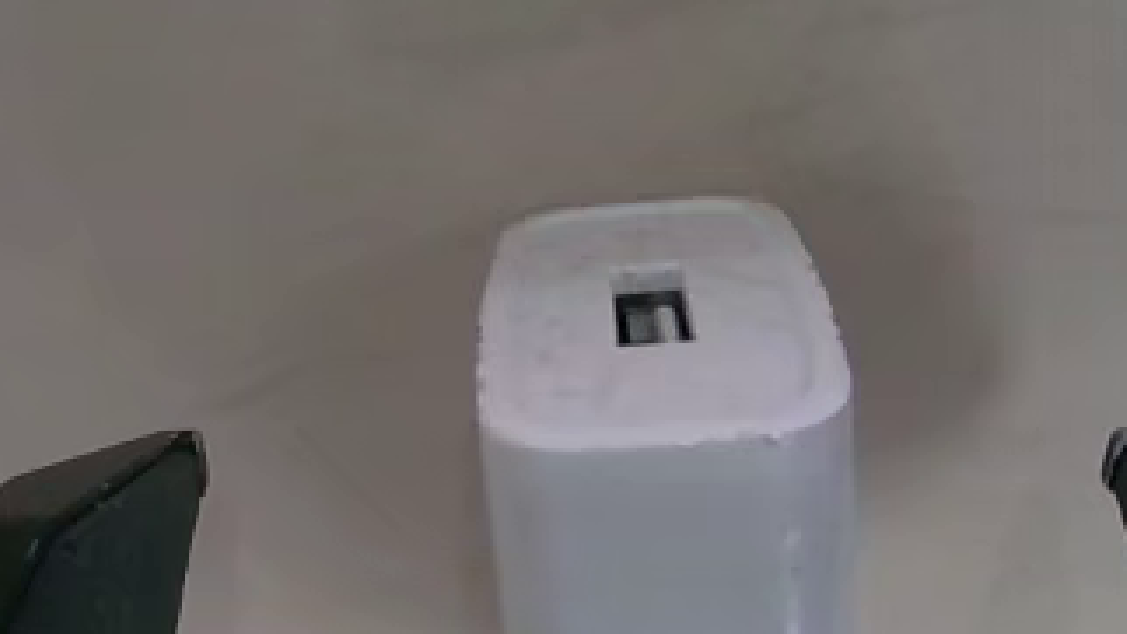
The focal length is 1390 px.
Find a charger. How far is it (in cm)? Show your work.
Pixel: (663, 579)
Edge pixels: (501, 602), (851, 591)
Size in the image = √((851 − 501)² + (602 − 591)²) = 350 px
Actual size ≈ 2.4 cm
Distance from the camera = focal length × actual size ÷ size in the image = 1390 × 2.4 ÷ 350 = 9.5 cm
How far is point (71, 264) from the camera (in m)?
0.119
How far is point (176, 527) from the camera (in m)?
0.098
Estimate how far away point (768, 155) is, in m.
0.115
